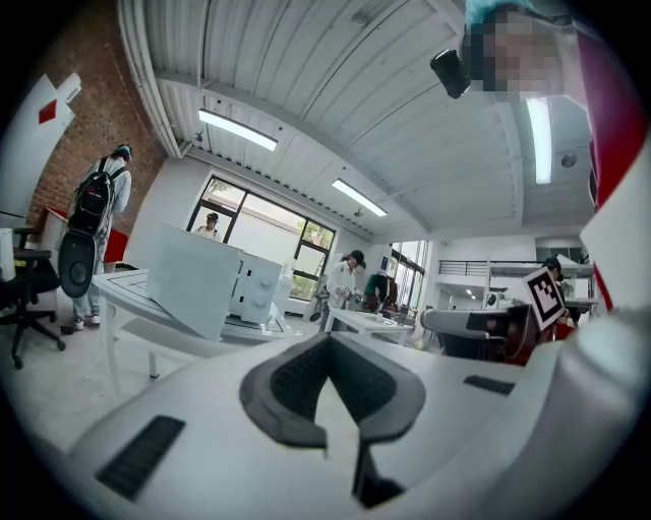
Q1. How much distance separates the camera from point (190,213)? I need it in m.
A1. 2.434 metres.

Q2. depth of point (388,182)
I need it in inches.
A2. 91.1 inches.

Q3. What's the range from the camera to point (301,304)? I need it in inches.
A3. 131.4 inches.

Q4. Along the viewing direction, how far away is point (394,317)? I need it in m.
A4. 3.748 metres.

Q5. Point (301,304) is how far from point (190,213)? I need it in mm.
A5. 3049 millimetres.

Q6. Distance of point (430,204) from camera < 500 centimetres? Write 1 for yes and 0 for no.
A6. 1

